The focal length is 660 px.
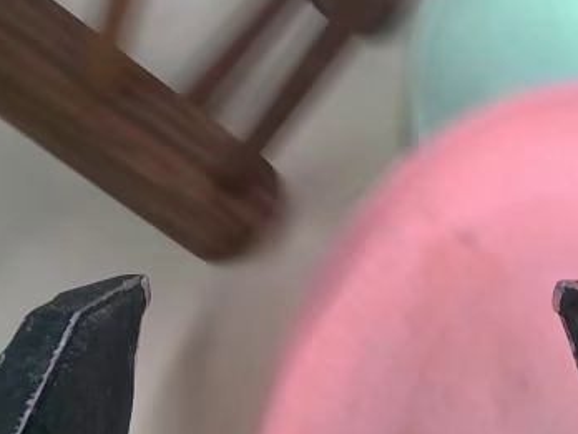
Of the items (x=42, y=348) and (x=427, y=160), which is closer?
(x=42, y=348)

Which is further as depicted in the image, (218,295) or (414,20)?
(414,20)

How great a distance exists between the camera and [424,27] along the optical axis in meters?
0.211

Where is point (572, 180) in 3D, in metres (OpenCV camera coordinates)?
(0.074, -0.010, 0.170)

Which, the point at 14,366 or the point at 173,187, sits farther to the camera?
the point at 173,187

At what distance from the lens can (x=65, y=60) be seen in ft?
0.512

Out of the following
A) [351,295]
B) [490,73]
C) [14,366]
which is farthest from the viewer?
[490,73]

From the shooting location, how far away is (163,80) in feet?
0.595

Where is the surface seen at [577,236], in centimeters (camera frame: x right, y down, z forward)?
(7.8, 0.5, 17.6)

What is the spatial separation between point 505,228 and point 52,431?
0.125 meters

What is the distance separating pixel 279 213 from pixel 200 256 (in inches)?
1.08

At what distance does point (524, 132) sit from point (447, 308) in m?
0.045

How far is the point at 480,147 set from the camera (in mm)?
146

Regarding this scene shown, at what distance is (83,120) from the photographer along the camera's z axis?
15.4 centimetres

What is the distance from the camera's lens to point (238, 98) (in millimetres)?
189

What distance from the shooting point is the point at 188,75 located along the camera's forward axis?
0.185 metres

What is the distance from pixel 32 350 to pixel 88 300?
0.013m

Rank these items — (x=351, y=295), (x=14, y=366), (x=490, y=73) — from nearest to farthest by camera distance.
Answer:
(x=14, y=366) → (x=351, y=295) → (x=490, y=73)

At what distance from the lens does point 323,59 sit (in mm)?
152

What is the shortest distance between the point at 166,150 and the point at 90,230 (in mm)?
27

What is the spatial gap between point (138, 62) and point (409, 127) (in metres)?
0.081

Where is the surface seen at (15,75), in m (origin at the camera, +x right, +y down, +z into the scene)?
(-0.063, -0.032, 0.152)

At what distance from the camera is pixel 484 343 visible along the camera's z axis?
0.160 metres
